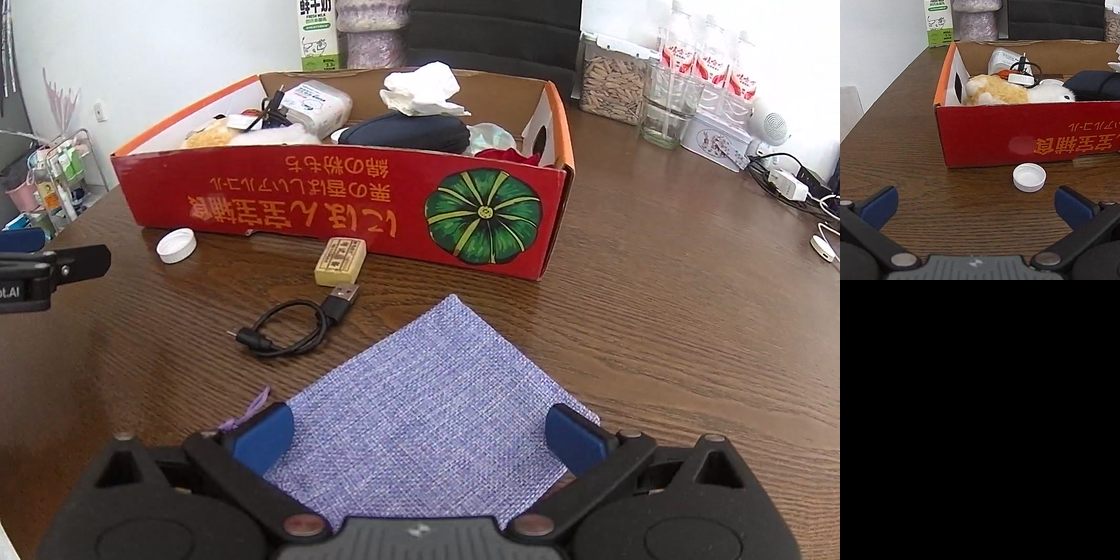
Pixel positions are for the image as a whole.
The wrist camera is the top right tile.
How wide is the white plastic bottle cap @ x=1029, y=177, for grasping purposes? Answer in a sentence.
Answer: From the image, the width of the white plastic bottle cap @ x=1029, y=177 is estimated at 0.031 m.
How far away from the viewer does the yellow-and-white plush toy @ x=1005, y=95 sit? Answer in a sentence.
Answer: The yellow-and-white plush toy @ x=1005, y=95 appears at a camera distance of 0.249 m.
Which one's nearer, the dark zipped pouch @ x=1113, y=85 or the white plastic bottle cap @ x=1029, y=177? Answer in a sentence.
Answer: The dark zipped pouch @ x=1113, y=85 and the white plastic bottle cap @ x=1029, y=177 differ in depth, and the closer of them is the white plastic bottle cap.
